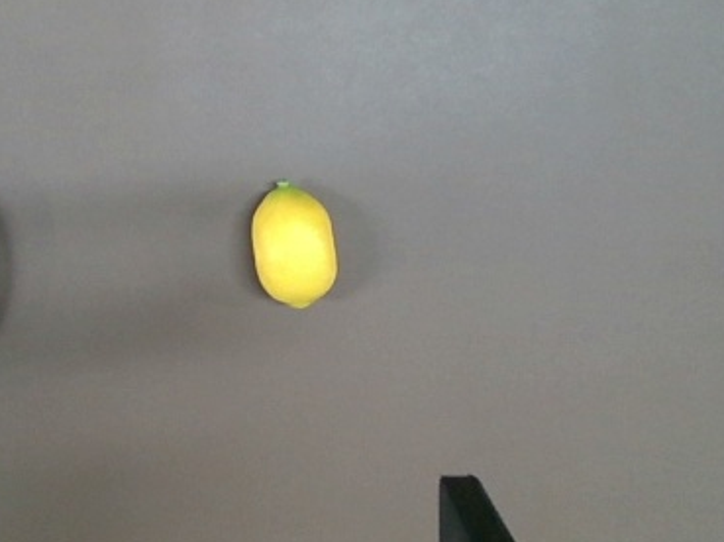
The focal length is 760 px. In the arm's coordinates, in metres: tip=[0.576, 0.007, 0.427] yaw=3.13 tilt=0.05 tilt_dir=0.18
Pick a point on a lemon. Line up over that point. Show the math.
Lemon: pixel (291, 232)
Where the gripper would land: (272, 230)
Error right in the picture ~ 0.014 m
Error up in the picture ~ -0.001 m
Picture right, in the arm's axes = (cos(yaw), sin(yaw)) = (cos(3.13), sin(3.13)) = (-1.000, 0.012)
Picture up, in the arm's axes = (-sin(yaw), cos(yaw)) = (-0.012, -1.000)
Move = error right * picture right + error up * picture up = 0.014 * (-1.000, 0.012) + (-0.001) * (-0.012, -1.000) = (-0.014, 0.001) m
Goal = tip + move = (0.576, 0.007) + (-0.014, 0.001) = (0.562, 0.008) m
Distance to move = sqrt((-0.014)**2 + 0.001**2) = 0.014 m
Already lined up (within 0.02 m)? 0.014 < 0.02, so yes
